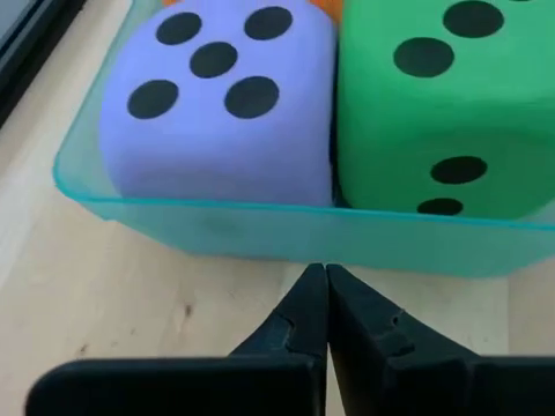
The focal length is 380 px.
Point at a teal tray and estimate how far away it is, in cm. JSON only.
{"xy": [470, 247], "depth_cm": 12.5}
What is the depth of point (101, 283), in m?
0.182
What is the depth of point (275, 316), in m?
0.074
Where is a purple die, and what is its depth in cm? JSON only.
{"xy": [219, 103], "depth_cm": 11.1}
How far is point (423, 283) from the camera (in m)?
0.159
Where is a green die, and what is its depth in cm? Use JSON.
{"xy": [478, 80], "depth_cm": 9.9}
